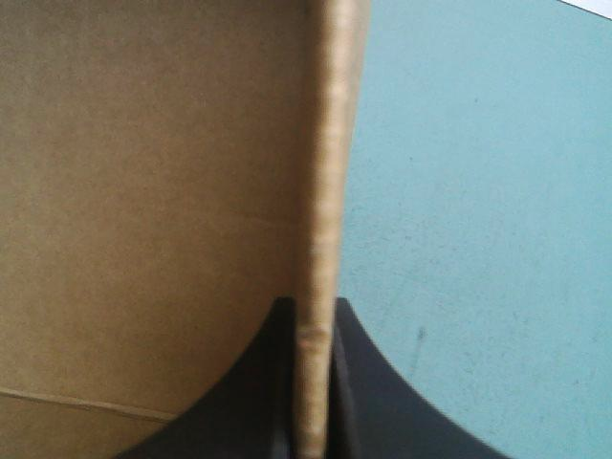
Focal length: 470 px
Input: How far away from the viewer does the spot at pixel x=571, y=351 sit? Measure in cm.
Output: Roughly 38.5 cm.
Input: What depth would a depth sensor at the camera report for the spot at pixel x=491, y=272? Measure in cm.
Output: It's 39.2 cm away.
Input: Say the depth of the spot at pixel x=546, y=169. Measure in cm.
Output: That's 42.1 cm.
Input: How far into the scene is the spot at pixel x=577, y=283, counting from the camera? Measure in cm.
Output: The spot at pixel x=577, y=283 sits about 40.0 cm away.
